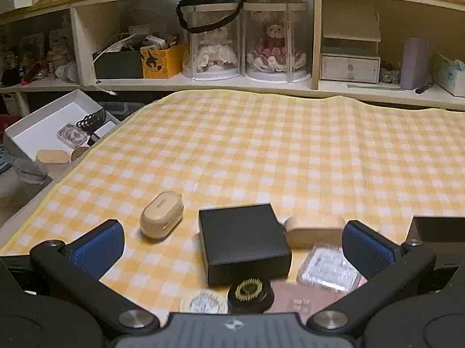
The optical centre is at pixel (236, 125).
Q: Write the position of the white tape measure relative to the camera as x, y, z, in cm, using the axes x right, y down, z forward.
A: (-3.3, 16.7, 32.8)
